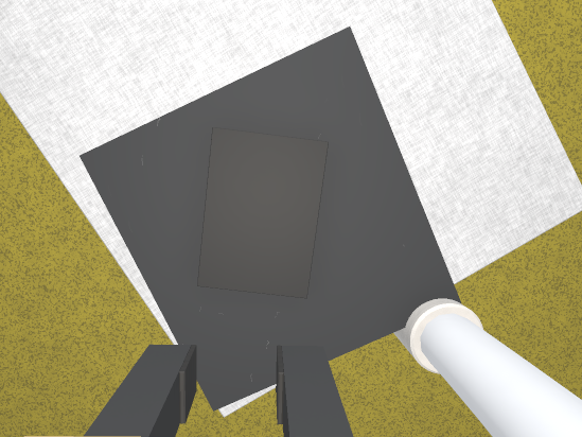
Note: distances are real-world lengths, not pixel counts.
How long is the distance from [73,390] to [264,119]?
1.18m

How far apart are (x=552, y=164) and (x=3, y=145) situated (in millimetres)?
1305

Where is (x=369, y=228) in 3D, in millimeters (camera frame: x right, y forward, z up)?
(94, 409, -13)

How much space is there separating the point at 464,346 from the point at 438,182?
0.18m

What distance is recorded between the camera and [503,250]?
0.42 m

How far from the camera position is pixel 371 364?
1121 mm

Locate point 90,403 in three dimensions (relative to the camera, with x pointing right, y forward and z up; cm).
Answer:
(-66.5, 107.3, -61.5)

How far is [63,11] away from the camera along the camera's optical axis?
360mm

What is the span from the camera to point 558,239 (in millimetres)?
1114

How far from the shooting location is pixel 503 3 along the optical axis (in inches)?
40.23

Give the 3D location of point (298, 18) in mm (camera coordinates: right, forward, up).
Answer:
(8, 378, 222)

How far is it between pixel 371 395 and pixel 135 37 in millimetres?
1188

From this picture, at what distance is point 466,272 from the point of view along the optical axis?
424mm

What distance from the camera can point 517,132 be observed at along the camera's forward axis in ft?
1.34

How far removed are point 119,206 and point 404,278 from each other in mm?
354

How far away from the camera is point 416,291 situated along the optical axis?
1.383 ft

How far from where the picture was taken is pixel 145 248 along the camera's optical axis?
15.51 inches

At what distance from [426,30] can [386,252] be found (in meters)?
0.26
